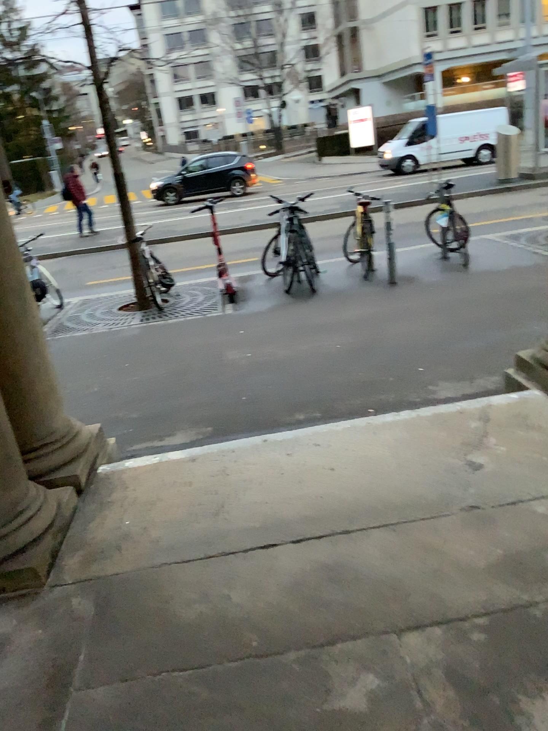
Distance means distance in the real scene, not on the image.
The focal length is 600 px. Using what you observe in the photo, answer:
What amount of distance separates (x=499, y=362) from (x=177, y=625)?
122 inches

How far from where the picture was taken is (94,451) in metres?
3.15

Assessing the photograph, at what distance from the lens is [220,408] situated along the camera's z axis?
414cm

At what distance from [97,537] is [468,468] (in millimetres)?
1591

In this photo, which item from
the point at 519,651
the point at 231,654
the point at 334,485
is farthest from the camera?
the point at 334,485

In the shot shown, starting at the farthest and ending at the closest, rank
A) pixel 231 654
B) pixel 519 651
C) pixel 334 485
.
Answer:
pixel 334 485, pixel 231 654, pixel 519 651

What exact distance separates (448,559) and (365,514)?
15.9 inches

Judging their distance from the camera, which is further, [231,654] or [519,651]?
[231,654]

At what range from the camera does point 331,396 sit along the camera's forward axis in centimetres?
408

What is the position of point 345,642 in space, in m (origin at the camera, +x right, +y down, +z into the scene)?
(0.22, 0.85, 1.79)

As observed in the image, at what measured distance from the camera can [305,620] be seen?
1.90 meters

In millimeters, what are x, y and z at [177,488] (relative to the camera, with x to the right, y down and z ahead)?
(-445, 608, 2809)

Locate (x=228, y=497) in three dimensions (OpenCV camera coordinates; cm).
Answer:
(-20, 62, 267)

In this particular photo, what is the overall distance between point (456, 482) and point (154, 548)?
1.25 meters

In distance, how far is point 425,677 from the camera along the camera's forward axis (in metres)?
1.65

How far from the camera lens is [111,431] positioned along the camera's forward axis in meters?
3.98

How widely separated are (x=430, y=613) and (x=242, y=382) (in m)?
2.85

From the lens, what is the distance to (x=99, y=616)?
2051 mm

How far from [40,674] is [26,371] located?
1.40 metres

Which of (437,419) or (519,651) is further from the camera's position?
(437,419)

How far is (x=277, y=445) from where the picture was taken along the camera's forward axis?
3.06 m

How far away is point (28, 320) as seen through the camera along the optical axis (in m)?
2.81
